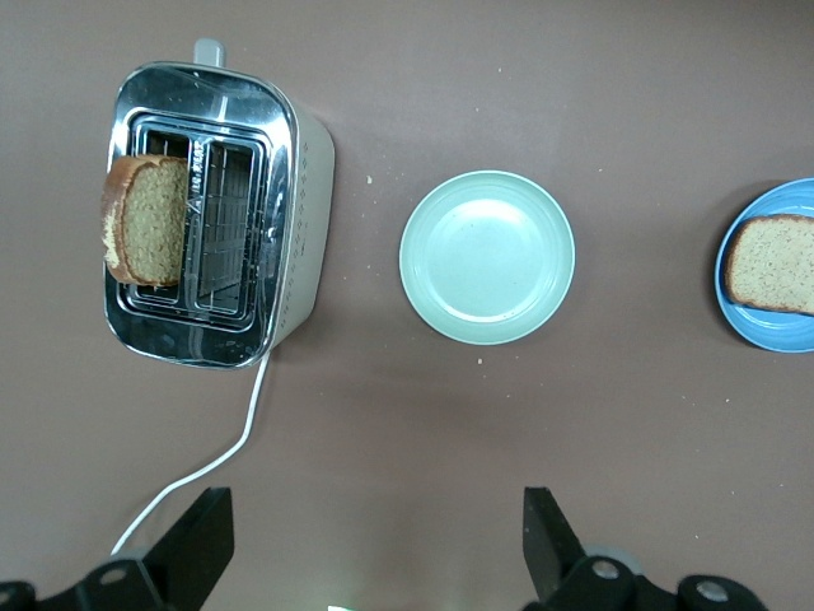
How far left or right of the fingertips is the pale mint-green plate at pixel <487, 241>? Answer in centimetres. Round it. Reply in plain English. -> The side offset from the fingertips to the pale mint-green plate at pixel <487, 241> works out to 10 cm to the right.
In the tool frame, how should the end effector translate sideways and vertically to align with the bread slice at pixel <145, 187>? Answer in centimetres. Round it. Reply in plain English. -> To center the bread slice at pixel <145, 187> on the tool axis, the gripper moves 19 cm to the left and 14 cm up.
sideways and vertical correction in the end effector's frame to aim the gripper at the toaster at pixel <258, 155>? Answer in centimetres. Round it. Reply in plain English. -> The sideways and vertical offset from the gripper's axis to the toaster at pixel <258, 155> is 11 cm to the left and 16 cm up.
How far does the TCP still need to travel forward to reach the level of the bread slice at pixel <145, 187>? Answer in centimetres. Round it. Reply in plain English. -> Measured along the approach axis, the fingertips are short of the bread slice at pixel <145, 187> by 22 cm.
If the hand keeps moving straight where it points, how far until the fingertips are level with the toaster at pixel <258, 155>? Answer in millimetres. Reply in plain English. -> The approach depth from the fingertips to the toaster at pixel <258, 155> is about 241 mm.
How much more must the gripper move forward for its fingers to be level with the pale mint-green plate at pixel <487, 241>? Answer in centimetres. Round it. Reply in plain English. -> The gripper's remaining advance to be level with the pale mint-green plate at pixel <487, 241> is 42 cm.
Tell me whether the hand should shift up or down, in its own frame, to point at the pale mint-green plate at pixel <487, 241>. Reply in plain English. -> In the gripper's own frame, pointing straight at the pale mint-green plate at pixel <487, 241> requires the gripper to move up.
